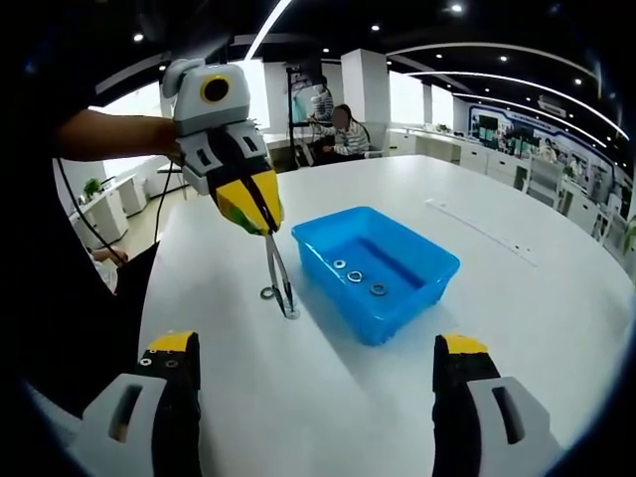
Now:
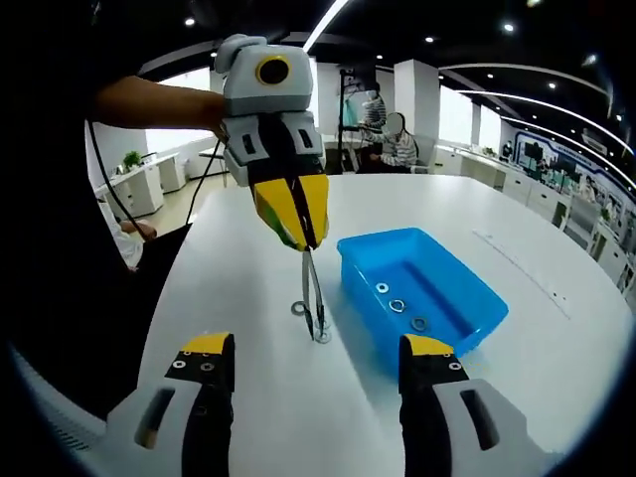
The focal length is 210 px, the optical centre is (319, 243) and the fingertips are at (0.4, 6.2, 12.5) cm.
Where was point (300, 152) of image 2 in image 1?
[248, 156]
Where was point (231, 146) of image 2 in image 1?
[188, 162]
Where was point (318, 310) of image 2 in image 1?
[286, 289]
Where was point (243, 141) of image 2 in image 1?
[198, 155]
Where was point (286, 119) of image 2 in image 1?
[231, 130]
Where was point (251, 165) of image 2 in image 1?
[209, 174]
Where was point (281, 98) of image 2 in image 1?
[225, 113]
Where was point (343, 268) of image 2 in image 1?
[301, 252]
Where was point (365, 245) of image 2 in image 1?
[318, 229]
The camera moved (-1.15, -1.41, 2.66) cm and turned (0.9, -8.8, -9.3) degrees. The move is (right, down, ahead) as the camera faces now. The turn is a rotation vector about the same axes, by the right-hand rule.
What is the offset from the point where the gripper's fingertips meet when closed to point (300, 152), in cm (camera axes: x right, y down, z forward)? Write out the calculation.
Same point in image 1: (248, 156)
Lens distortion: small
Without the rotation = (248, 156) rotated by (-0.9, 8.8, 9.3) degrees = (297, 155)
Shift in x = 297 - 300 = -3 px, too small to triangulate
Depth: about 14.5 cm
Right of the camera: about -1.4 cm
Down from the camera: about -6.7 cm
From the fingertips = (right, down, depth) - fingertips = (-1.4, -6.7, 14.5) - (0.4, 6.2, 12.5) = (-1.8, -12.9, 2.0) cm
Is that point where the fingertips would close? no
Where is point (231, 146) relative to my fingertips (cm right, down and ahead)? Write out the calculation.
Same point in image 1: (188, 162)
Lens distortion: too large to triangulate
Depth: about 13.3 cm
Right of the camera: about -6.5 cm
Down from the camera: about -7.1 cm
From the fingertips = (right, down, depth) - fingertips = (-6.5, -7.1, 13.3) - (0.4, 6.2, 12.5) = (-6.9, -13.3, 0.8) cm
Is that point where the fingertips would close? no
